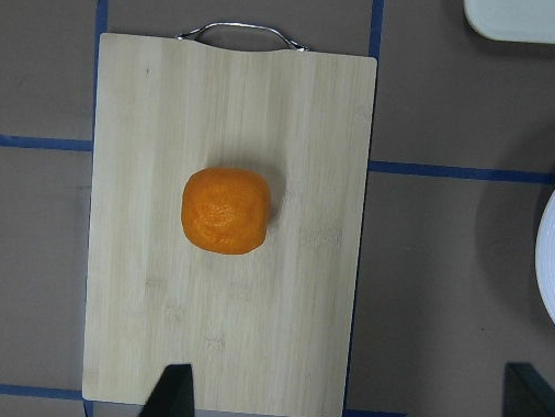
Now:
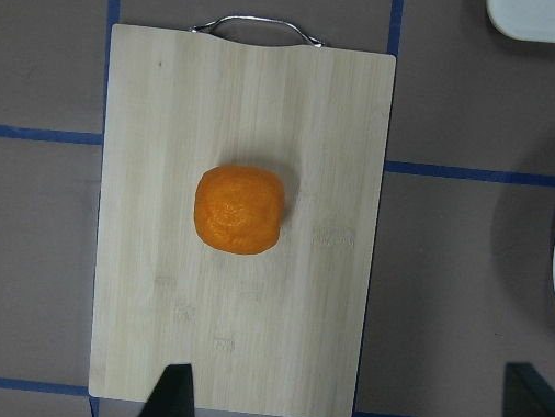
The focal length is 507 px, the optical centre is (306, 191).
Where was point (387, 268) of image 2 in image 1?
[374, 266]
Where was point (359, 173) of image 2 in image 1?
[343, 173]
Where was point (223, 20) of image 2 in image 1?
[208, 27]
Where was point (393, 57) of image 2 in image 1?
[374, 60]
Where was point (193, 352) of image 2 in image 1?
[184, 353]
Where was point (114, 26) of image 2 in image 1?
[102, 35]
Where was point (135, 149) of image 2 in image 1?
[124, 154]
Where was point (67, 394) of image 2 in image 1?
[61, 398]
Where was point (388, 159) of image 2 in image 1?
[372, 159]
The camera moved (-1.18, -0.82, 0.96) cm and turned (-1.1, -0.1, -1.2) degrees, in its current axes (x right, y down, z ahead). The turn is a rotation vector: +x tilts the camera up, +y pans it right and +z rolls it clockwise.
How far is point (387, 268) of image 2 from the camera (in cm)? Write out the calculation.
In image 1: (374, 266)
Lens distortion: small
Without the rotation = (374, 266) rotated by (1.1, 0.1, 1.2) degrees = (373, 258)
Parallax in x = 373 - 387 = -14 px
Pixels from centre = 373 - 306 = 67 px
Depth = (focal length * move right - pixels from centre * move ahead) / parallax = (507 * (-1.18) - 67 * 0.96) / (-14) = (-598.26 - 64.32) / (-14) = -662.58 / (-14) = 47.3 cm
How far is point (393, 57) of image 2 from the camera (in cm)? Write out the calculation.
In image 1: (374, 60)
Lens distortion: small
Without the rotation = (374, 60) rotated by (1.1, 0.1, 1.2) degrees = (378, 51)
Parallax in x = 378 - 393 = -15 px
Pixels from centre = 378 - 306 = 72 px
Depth = (focal length * move right - pixels from centre * move ahead) / parallax = (507 * (-1.18) - 72 * 0.96) / (-15) = (-598.26 - 69.12) / (-15) = -667.38 / (-15) = 44.5 cm
